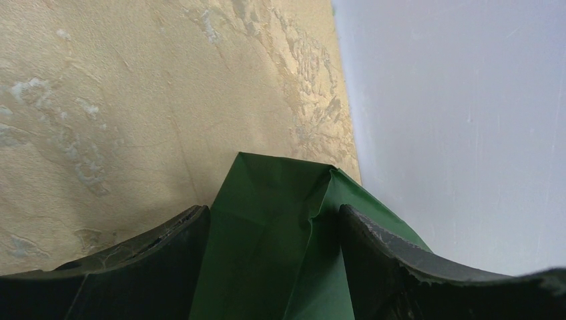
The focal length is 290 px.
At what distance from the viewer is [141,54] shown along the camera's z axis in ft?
0.463

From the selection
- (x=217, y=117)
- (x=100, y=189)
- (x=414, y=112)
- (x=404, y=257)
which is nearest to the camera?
(x=404, y=257)

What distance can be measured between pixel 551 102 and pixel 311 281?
0.225 metres

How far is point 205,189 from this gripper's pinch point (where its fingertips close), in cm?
5.1

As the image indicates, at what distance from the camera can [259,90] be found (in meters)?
0.200

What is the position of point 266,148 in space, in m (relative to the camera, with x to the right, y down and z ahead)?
(-0.015, -0.011, 0.210)

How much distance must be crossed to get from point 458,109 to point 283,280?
0.733ft

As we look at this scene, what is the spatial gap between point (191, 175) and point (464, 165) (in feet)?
0.811

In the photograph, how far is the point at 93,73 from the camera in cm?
12.8

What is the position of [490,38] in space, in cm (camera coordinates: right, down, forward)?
(15.6, -9.5, 21.7)

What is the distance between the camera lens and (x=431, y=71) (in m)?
0.254

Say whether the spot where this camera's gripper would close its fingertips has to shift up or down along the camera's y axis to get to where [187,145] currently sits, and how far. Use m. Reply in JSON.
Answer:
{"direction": "up", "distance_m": 0.034}

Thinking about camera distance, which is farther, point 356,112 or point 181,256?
point 356,112

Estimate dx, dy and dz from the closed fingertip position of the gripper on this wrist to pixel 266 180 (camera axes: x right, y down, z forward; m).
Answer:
(-0.004, -0.014, 0.015)

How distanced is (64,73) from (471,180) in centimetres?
31.5

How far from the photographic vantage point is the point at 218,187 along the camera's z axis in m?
0.182

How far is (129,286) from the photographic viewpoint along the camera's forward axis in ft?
0.237

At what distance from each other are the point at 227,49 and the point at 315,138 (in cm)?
10.9

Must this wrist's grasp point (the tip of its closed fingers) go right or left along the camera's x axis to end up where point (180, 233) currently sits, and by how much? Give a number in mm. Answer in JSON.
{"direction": "left", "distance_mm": 32}

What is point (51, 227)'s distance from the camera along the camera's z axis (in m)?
0.121

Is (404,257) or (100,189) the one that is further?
(100,189)

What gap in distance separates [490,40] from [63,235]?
0.298 m

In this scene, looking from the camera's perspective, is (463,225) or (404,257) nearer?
(404,257)

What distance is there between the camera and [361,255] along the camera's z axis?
0.341 feet

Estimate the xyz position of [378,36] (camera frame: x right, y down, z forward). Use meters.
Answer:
(0.087, -0.120, 0.270)

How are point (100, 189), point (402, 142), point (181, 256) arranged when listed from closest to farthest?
point (181, 256)
point (100, 189)
point (402, 142)

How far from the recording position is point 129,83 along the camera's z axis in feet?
0.455
